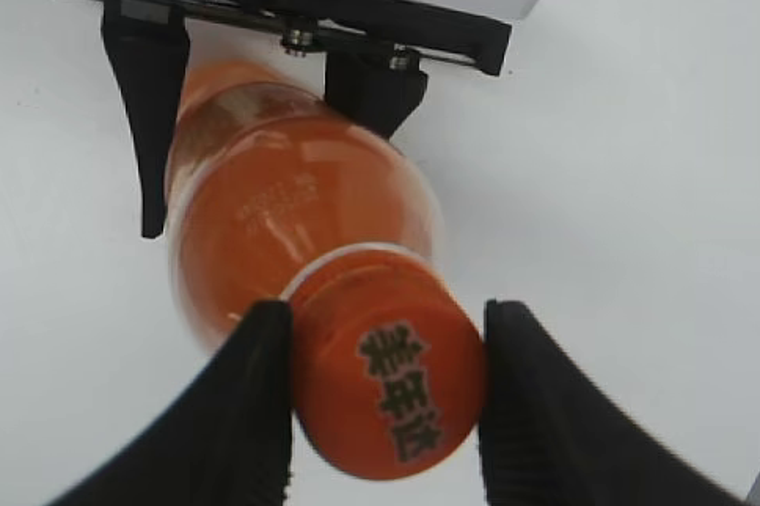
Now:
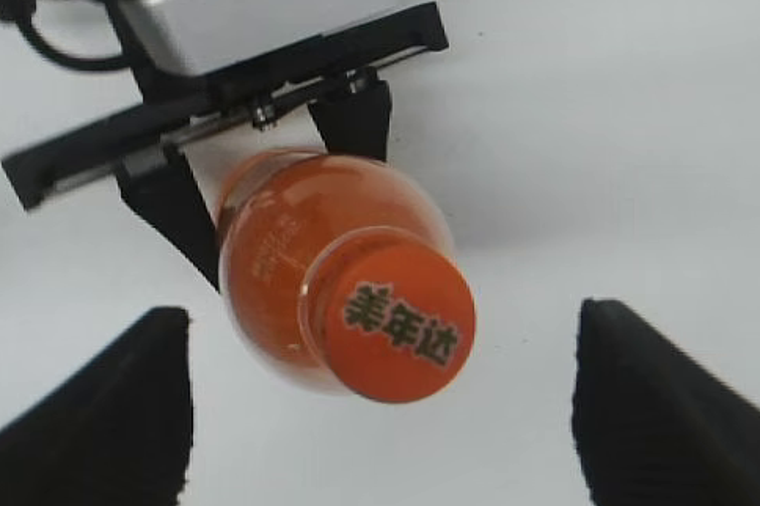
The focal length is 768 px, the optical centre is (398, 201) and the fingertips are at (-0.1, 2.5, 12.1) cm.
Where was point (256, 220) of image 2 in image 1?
[262, 160]
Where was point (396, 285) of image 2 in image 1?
[430, 350]
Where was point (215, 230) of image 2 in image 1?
[178, 121]
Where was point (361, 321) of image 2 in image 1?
[373, 359]
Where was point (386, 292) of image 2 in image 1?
[418, 349]
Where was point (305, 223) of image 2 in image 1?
[322, 196]
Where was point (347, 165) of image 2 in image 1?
[378, 148]
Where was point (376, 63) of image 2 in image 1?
[423, 50]
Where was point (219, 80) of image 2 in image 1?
out of view
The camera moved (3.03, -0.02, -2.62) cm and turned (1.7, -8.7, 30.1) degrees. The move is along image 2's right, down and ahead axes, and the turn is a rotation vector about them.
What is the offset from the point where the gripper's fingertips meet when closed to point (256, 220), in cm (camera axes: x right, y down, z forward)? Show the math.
In image 1: (262, 160)
Lens distortion: small
With the camera's turn undone = (262, 160) rotated by (-1.7, 8.7, -30.1) degrees = (378, 225)
Parallax in x = 378 − 256 = 122 px
Pixels from centre = 378 − 398 = -20 px
Depth = (focal length × move right − pixels from centre × move ahead) ÷ parallax = (768 × 3.03 − (-20) × (-2.62)) ÷ 122 = (2327.04 − 52.4) ÷ 122 = 2274.64 ÷ 122 = 18.6 cm
Right of the camera = (x − centre x) × depth ÷ focal length = (256 − 398) × 18.6 ÷ 768 = -3.4 cm
Down from the camera = (y − centre y) × depth ÷ focal length = (220 − 201) × 18.6 ÷ 768 = 0.5 cm
From the fingertips = (right, down, depth) − fingertips = (-3.4, 0.5, 18.6) − (-0.1, 2.5, 12.1) = (-3.3, -2.0, 6.5) cm
Would the fingertips close on that exact spot? no
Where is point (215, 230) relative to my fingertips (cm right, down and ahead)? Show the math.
In image 1: (178, 121)
Lens distortion: small
With the camera's turn undone = (178, 121) rotated by (-1.7, 8.7, -30.1) degrees = (291, 233)
Parallax in x = 291 − 215 = 76 px
Pixels from centre = 291 − 398 = -107 px
Depth = (focal length × move right − pixels from centre × move ahead) ÷ parallax = (768 × 3.03 − (-107) × (-2.62)) ÷ 76 = (2327.04 − 280.34) ÷ 76 = 2046.7 ÷ 76 = 26.9 cm
Right of the camera = (x − centre x) × depth ÷ focal length = (215 − 398) × 26.9 ÷ 768 = -6.4 cm
Down from the camera = (y − centre y) × depth ÷ focal length = (230 − 201) × 26.9 ÷ 768 = 1.0 cm
From the fingertips = (right, down, depth) − fingertips = (-6.4, 1.0, 26.9) − (-0.1, 2.5, 12.1) = (-6.3, -1.5, 14.8) cm
Would the fingertips close on that exact spot? no
